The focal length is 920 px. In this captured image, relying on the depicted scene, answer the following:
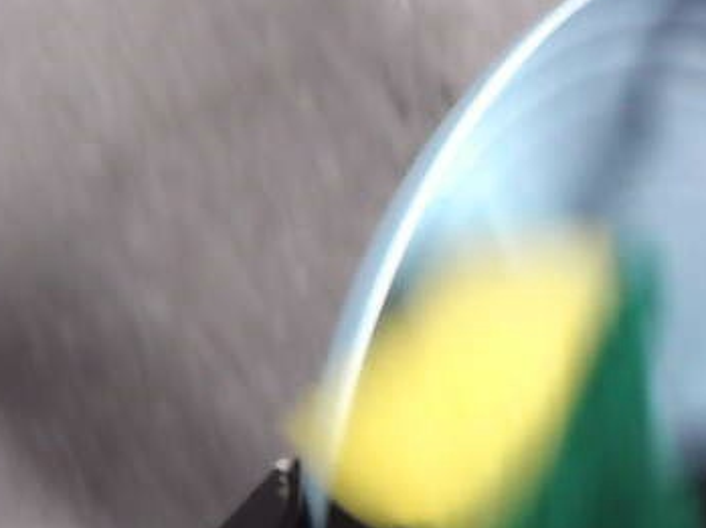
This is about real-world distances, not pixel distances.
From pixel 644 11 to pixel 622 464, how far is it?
0.081 meters

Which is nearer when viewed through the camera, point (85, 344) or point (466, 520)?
point (466, 520)

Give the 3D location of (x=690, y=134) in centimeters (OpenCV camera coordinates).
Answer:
(6.4, -2.4, 18.0)

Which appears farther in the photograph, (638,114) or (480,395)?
(638,114)

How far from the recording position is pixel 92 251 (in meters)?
0.285

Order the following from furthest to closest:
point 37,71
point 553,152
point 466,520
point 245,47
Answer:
point 245,47 → point 37,71 → point 553,152 → point 466,520

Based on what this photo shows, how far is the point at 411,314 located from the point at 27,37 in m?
0.220

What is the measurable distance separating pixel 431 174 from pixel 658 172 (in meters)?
0.073

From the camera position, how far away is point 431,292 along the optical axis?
143mm

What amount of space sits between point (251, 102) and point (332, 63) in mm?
43

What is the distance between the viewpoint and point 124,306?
285 millimetres

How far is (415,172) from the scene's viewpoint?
0.410 ft

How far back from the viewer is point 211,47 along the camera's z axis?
0.338 meters

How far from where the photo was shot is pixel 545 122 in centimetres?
15.7

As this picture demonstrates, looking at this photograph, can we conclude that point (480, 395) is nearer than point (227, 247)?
Yes

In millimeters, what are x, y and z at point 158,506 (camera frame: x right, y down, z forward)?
(-58, 73, 269)

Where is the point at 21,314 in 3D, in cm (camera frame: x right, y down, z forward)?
(-9.9, 1.5, 27.0)

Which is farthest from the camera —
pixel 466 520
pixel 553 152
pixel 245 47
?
pixel 245 47

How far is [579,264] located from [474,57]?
24.9cm

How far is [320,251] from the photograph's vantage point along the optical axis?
1.063 ft

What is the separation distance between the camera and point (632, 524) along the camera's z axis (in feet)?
0.566

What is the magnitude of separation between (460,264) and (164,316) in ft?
0.536

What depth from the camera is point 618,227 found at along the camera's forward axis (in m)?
0.174
